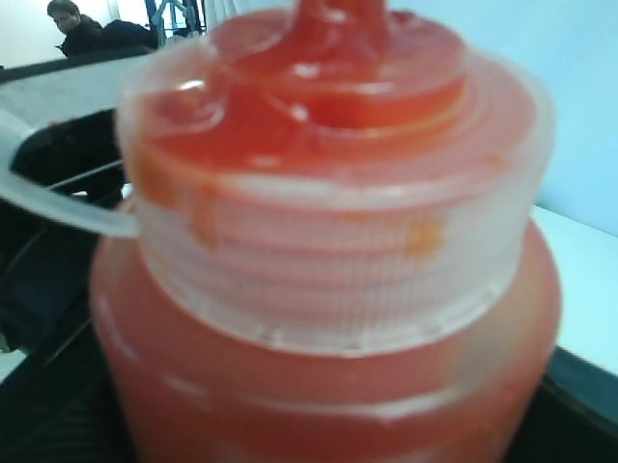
Please verify whether the lens is less than 90 cm from point [552, 92].
(A) No
(B) Yes
(B)
What's nearer the camera in this picture, point [512, 27] or point [602, 273]?
(A) point [512, 27]
(B) point [602, 273]
(B)
Where along the depth axis is point [607, 52], counting from the camera?
(A) 21.7 cm
(B) 47.7 cm
(B)
If I drew a straight line from point [602, 273] to point [129, 38], how long would it be?
(A) 141.1 cm
(B) 296.3 cm
(C) 622.4 cm
(B)
Determine the distance from point [512, 27] to point [607, 52].
(A) 13.1 cm
(B) 6.6 cm
(A)
Work out how far point [573, 255] is from the camera's viewpoint.
(A) 24.0 cm
(B) 49.2 cm
(C) 100.7 cm
(B)
